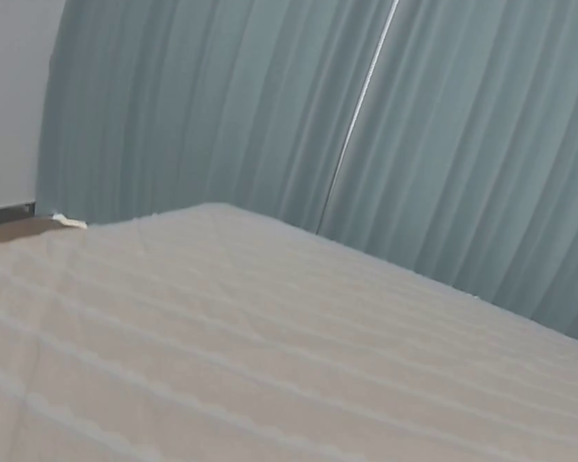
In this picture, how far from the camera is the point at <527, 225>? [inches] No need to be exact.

49 inches

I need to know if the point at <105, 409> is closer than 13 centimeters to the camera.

no

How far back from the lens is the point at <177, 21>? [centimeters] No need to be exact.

154 centimeters

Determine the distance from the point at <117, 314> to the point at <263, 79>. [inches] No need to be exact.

50 inches

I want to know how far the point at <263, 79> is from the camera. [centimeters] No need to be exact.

147 centimeters

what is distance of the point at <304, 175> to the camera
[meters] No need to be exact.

1.47 meters

